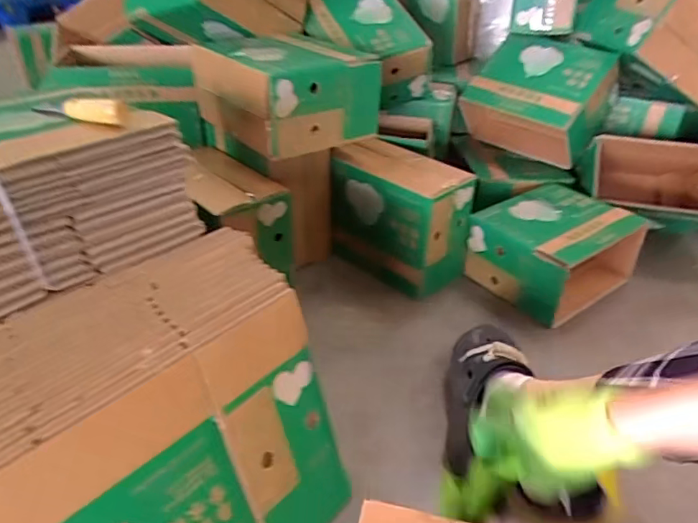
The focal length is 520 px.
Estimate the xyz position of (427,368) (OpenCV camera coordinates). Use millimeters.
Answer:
(127, 173, 844)

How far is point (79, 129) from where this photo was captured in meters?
0.557

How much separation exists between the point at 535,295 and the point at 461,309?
13.1 centimetres

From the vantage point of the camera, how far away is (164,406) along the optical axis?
461mm

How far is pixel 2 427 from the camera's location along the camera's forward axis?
405 millimetres

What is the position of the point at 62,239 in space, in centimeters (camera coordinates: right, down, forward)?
(-29.1, -2.2, 53.3)

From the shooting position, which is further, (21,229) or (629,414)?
(21,229)

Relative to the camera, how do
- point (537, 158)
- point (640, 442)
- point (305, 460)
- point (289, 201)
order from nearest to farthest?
1. point (640, 442)
2. point (305, 460)
3. point (289, 201)
4. point (537, 158)

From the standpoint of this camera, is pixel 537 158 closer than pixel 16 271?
No

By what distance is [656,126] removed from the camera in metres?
1.297

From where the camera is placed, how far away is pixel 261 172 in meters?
0.925

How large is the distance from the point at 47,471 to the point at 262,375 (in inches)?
7.94

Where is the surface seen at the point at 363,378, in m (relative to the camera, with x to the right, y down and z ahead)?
(0.023, 0.182, 0.811)

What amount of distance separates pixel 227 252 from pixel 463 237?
1.734 feet

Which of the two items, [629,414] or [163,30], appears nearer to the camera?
[629,414]

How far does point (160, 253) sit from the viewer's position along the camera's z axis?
0.604 meters

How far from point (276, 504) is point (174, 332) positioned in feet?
0.719

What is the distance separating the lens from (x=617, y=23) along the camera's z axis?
114.2 cm

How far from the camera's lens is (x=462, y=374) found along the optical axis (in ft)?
2.494

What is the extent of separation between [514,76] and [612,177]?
0.319 metres

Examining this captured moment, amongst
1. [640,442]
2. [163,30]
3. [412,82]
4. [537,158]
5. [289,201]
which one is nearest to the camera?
[640,442]

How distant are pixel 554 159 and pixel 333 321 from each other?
68.8cm

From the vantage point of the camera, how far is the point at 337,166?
3.124 feet
